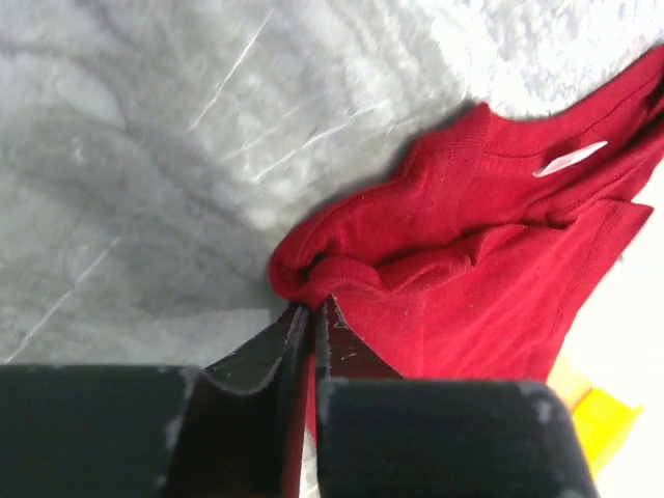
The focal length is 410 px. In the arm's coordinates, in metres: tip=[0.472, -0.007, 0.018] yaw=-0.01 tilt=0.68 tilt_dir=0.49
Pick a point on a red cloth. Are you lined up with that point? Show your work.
Red cloth: pixel (462, 265)
Spot straight below the gripper: (308, 294)
Error right in the image ≈ 0.069 m
Error up in the image ≈ -0.004 m
Image right, in the arm's axes = (cos(yaw), sin(yaw)) = (cos(-0.01), sin(-0.01)) = (1.000, -0.010)
Image up, in the arm's axes = (-sin(yaw), cos(yaw)) = (0.010, 1.000)
Move = error right × image right + error up × image up = 0.069 × (1.000, -0.010) + (-0.004) × (0.010, 1.000) = (0.069, -0.005) m
Target = tip + move = (0.472, -0.007) + (0.069, -0.005) = (0.541, -0.012) m
Distance to move = √(0.069² + (-0.005)²) = 0.069 m
Lined up (within 0.02 m)? 0.069 ≥ 0.02, so no
